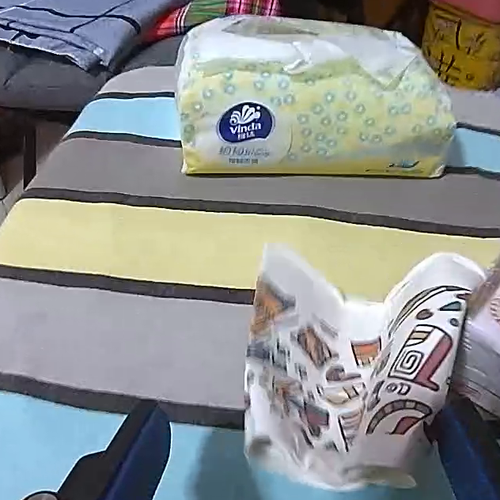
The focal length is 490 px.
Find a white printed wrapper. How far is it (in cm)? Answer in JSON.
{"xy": [346, 382], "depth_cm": 14.6}
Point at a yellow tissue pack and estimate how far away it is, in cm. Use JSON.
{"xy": [271, 93], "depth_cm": 20.1}
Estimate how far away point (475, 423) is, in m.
0.101
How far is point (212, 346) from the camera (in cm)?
16.6
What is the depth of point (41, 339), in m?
0.159
